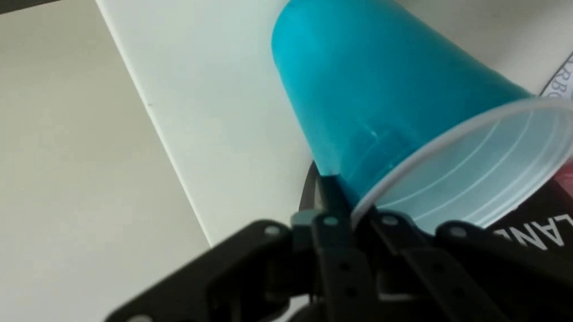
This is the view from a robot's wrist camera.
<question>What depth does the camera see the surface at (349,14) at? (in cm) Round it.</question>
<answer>17 centimetres.</answer>
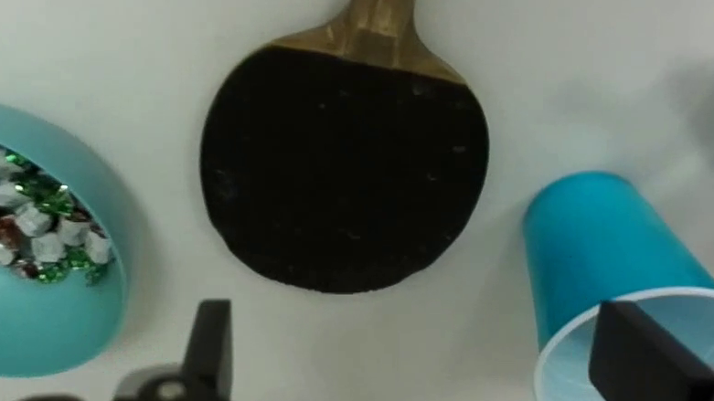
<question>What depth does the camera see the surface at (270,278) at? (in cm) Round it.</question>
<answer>40 centimetres.</answer>
